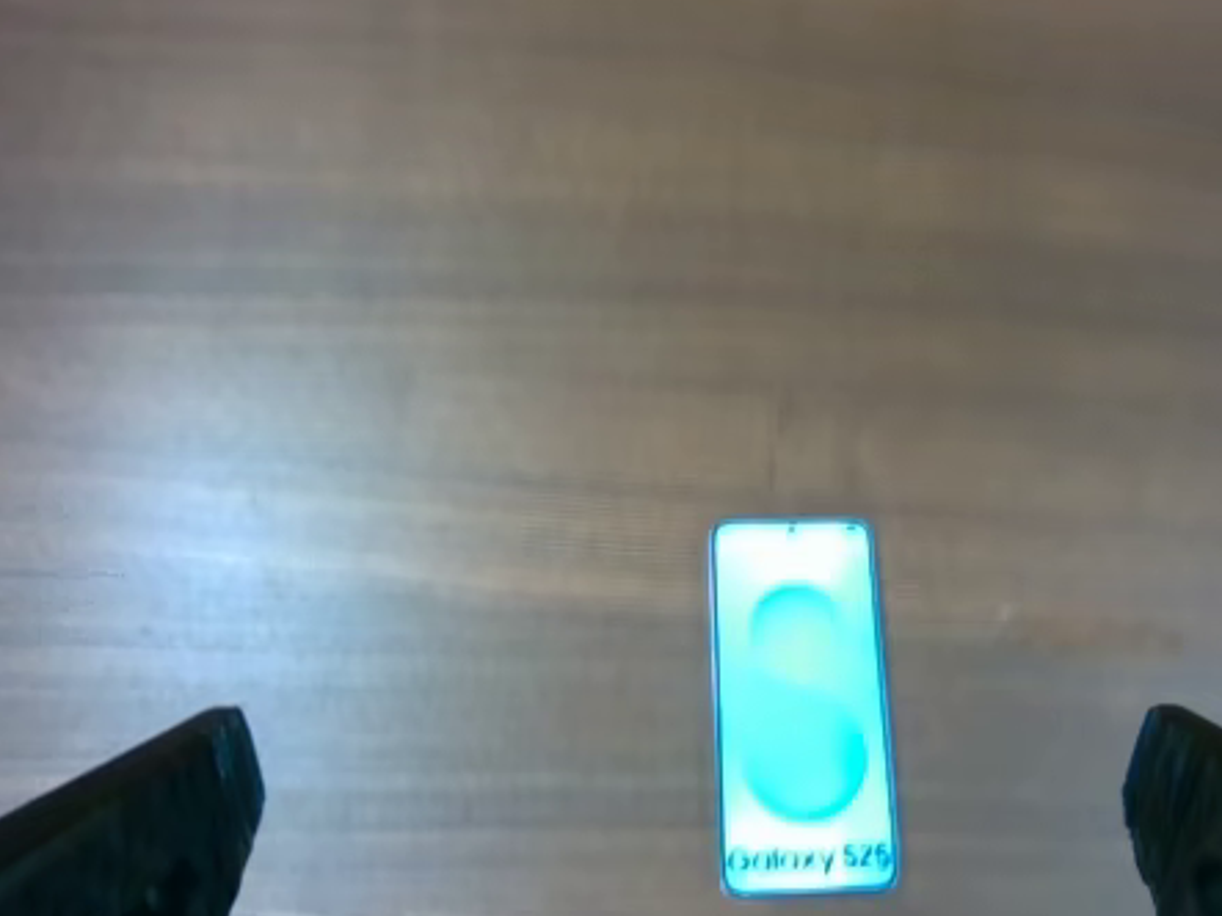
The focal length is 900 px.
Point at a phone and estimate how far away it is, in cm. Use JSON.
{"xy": [804, 740], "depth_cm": 36.4}
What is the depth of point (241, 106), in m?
0.438
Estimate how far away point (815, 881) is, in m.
0.350
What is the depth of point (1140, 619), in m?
0.396
